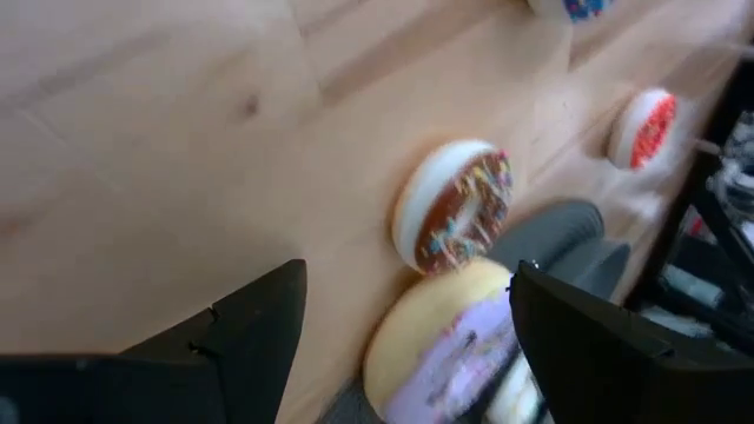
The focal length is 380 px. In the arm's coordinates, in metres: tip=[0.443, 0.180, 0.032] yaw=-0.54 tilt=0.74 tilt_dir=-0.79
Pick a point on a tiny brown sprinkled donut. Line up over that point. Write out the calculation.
Tiny brown sprinkled donut: at (454, 206)
Where the gripper would land: (366, 249)
Gap right in the image ≈ 0.019 m
Gap up in the image ≈ 0.016 m
Image right, in the arm's axes = (cos(yaw), sin(yaw)) = (cos(-0.54), sin(-0.54)) = (0.858, -0.514)
Image up, in the arm's axes = (-sin(yaw), cos(yaw)) = (0.514, 0.858)
Move = gap right × image right + gap up × image up = 0.019 × (0.858, -0.514) + 0.016 × (0.514, 0.858) = (0.025, 0.004) m
Target = tip + move = (0.443, 0.180) + (0.025, 0.004) = (0.468, 0.184) m
Distance to move = √(0.025² + 0.004²) = 0.025 m
Lined up already (within 0.02 m)? 0.025 ≥ 0.02, so no
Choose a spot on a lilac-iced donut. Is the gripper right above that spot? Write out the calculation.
Lilac-iced donut: at (448, 352)
Where the gripper would land: (366, 249)
Gap right in the image ≈ 0.013 m
Gap up in the image ≈ -0.035 m
Image right, in the arm's axes = (cos(yaw), sin(yaw)) = (cos(-0.54), sin(-0.54)) = (0.858, -0.514)
Image up, in the arm's axes = (-sin(yaw), cos(yaw)) = (0.514, 0.858)
Move = gap right × image right + gap up × image up = 0.013 × (0.858, -0.514) + (-0.035) × (0.514, 0.858) = (-0.007, -0.037) m
Target = tip + move = (0.443, 0.180) + (-0.007, -0.037) = (0.436, 0.143) m
Distance to move = √((-0.007)² + (-0.037)²) = 0.038 m
Lined up (within 0.02 m)? 0.038 ≥ 0.02, so no
